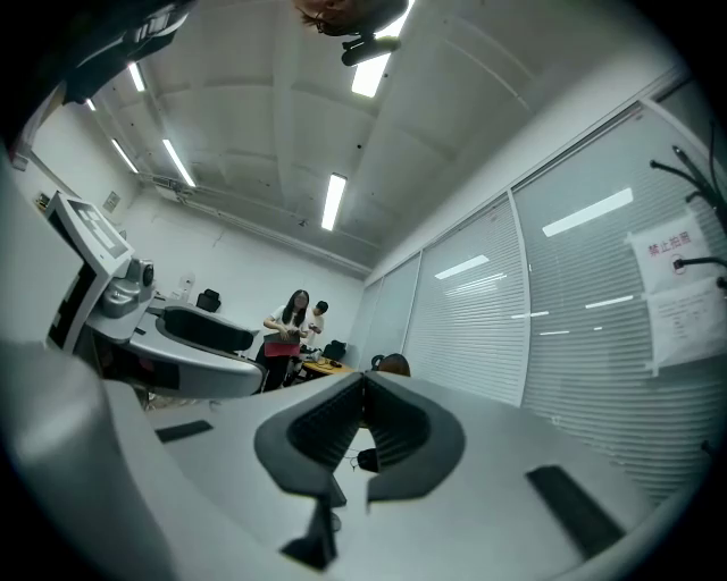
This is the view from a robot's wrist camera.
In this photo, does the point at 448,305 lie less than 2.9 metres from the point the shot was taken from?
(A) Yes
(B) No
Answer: A
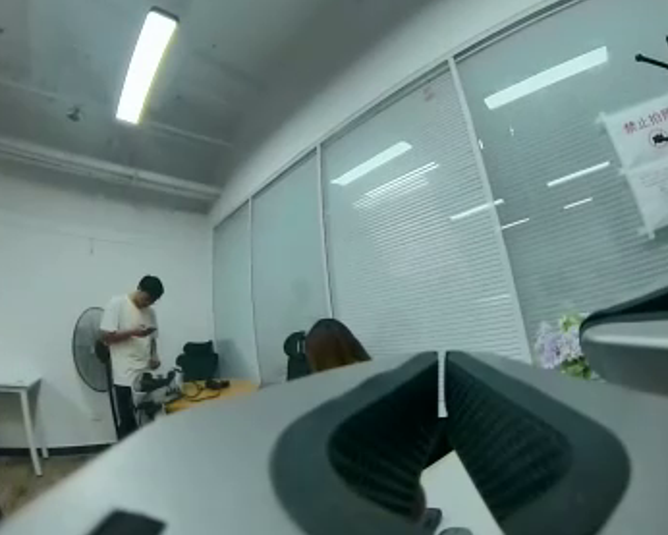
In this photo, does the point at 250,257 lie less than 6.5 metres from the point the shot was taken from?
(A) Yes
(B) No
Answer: A
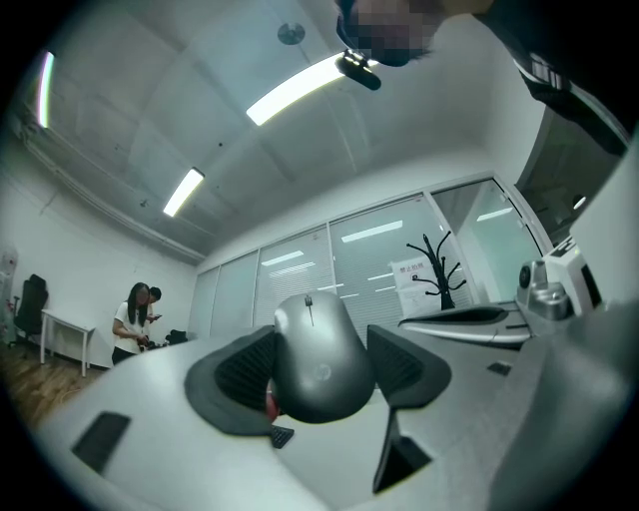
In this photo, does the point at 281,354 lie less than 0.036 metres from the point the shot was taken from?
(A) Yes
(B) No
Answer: B
